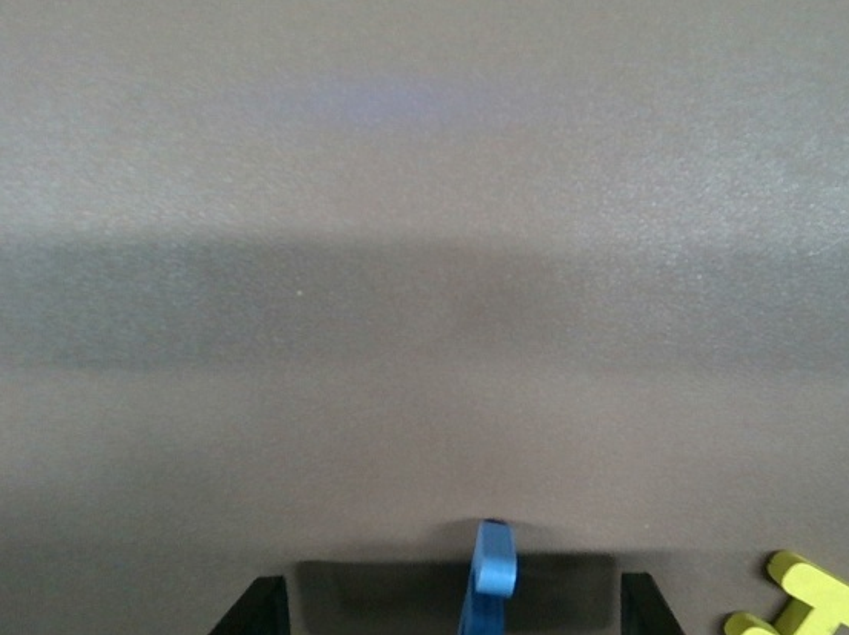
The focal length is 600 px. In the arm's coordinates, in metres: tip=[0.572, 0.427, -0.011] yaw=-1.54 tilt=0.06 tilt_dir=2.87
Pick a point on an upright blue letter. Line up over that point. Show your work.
Upright blue letter: at (485, 611)
Going straight down, the gripper lands at: (455, 584)
Offset right in the picture ≈ 0.009 m
Offset up in the picture ≈ 0.009 m (measured in the arm's xy plane; from this camera angle, the point appears below the landing spot)
Picture right, in the arm's axes = (cos(yaw), sin(yaw)) = (cos(-1.54), sin(-1.54)) = (0.031, -1.000)
Picture up, in the arm's axes = (-sin(yaw), cos(yaw)) = (1.000, 0.031)
Move = offset right * picture right + offset up * picture up = 0.009 * (0.031, -1.000) + 0.009 * (1.000, 0.031) = (0.009, -0.009) m
Goal = tip + move = (0.572, 0.427) + (0.009, -0.009) = (0.581, 0.418) m
Distance to move = sqrt(0.009^2 + (-0.009)^2) = 0.013 m
Lined up before the move (within 0.02 m)? 0.013 < 0.02, so yes
